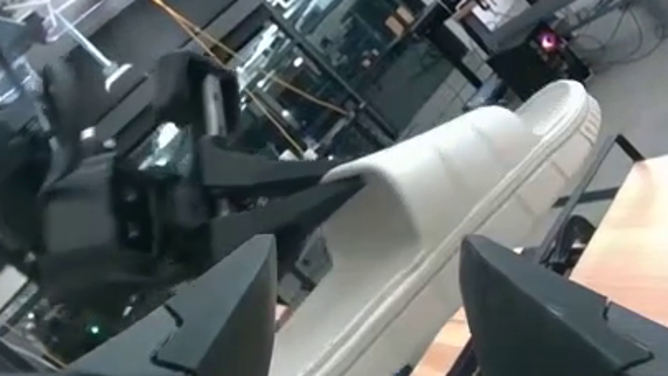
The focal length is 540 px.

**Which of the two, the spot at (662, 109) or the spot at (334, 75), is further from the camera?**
the spot at (334, 75)

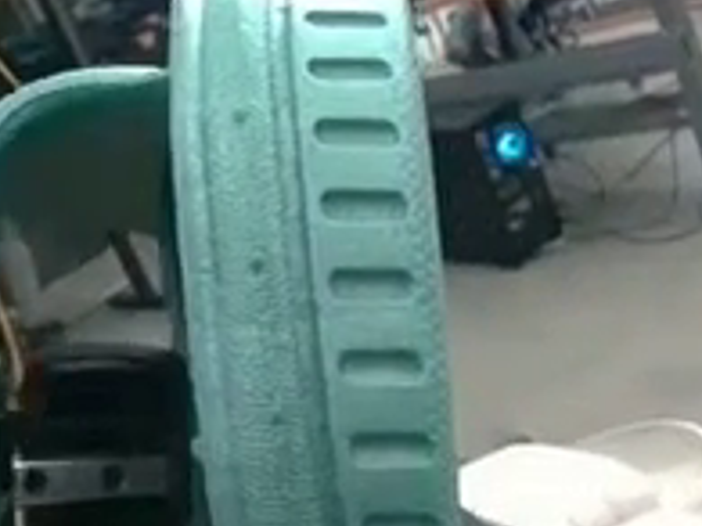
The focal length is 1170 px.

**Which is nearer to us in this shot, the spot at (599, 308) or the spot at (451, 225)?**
the spot at (599, 308)

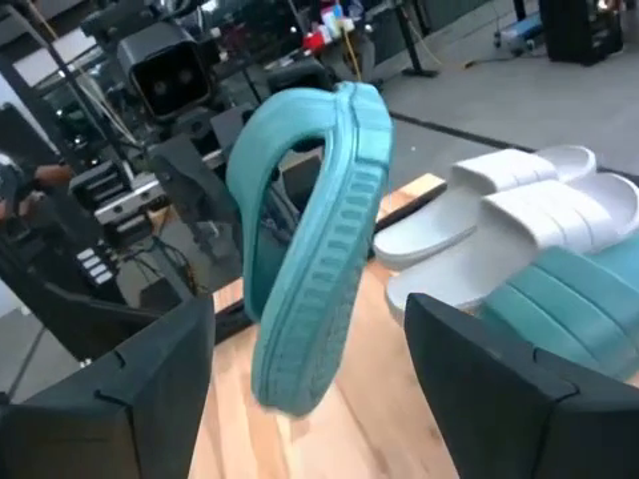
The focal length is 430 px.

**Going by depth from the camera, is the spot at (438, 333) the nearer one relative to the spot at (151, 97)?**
yes

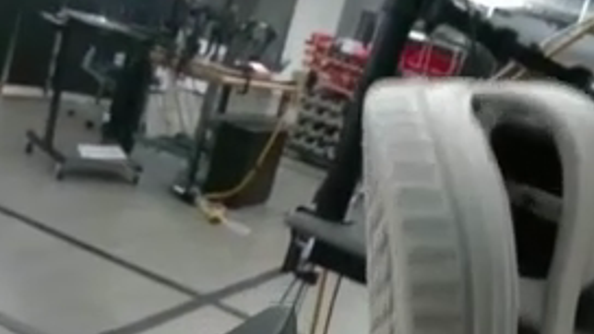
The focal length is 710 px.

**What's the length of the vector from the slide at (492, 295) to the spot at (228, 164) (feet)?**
14.5 ft

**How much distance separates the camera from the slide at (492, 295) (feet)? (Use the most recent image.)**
0.4 ft

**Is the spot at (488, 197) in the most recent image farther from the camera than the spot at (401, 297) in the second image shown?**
yes

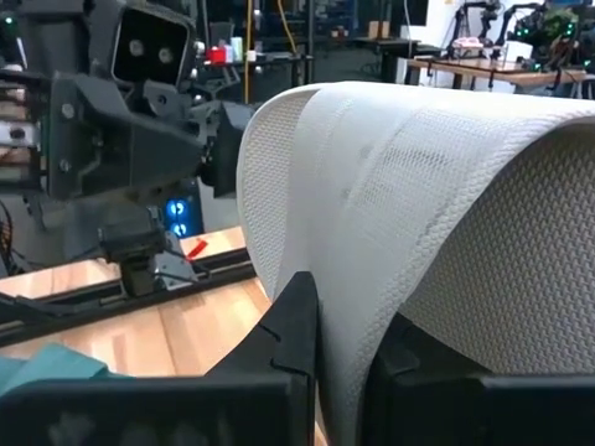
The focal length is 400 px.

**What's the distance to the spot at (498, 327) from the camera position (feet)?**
0.4 ft

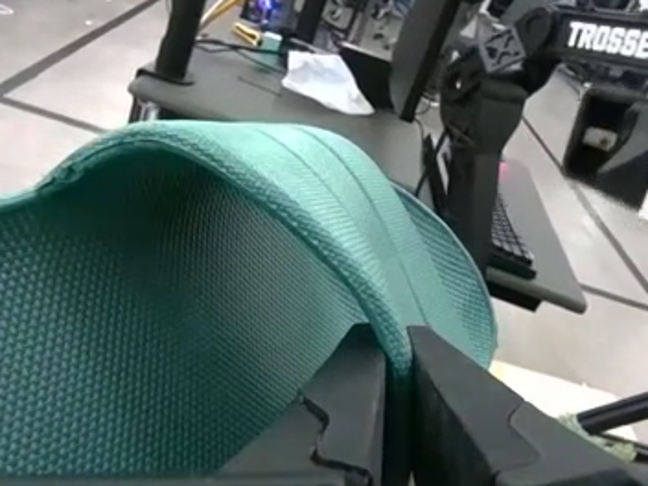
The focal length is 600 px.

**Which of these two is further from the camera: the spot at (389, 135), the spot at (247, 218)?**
the spot at (389, 135)

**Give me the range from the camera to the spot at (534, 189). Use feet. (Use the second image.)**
12.3 ft

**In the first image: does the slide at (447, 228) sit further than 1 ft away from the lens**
no

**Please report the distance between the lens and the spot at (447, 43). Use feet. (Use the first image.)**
15.0 ft

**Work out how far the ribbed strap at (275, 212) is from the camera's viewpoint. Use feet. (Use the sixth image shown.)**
0.3 ft

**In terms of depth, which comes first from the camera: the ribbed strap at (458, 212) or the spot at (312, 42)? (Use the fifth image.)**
the ribbed strap at (458, 212)

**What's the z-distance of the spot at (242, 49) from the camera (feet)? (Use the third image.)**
14.1 ft

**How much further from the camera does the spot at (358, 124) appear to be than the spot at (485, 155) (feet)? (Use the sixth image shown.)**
1.5 ft

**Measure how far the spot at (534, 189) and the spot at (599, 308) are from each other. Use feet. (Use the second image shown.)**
2.1 ft

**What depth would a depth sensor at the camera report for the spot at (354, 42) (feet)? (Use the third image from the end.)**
17.5 ft

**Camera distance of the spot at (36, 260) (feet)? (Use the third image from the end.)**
10.2 ft

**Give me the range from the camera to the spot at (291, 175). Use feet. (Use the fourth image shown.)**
18.0 ft

